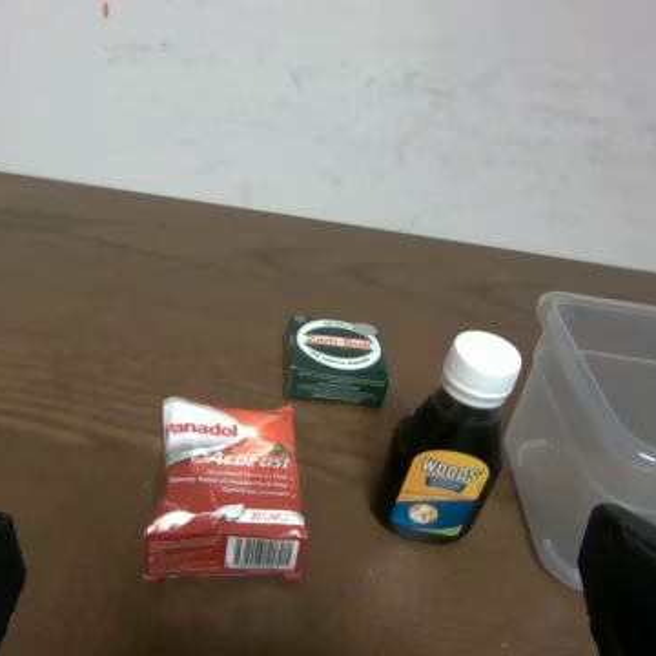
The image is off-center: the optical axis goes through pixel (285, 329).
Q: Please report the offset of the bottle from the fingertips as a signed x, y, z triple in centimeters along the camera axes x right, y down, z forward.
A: (7.0, 2.9, 17.0)
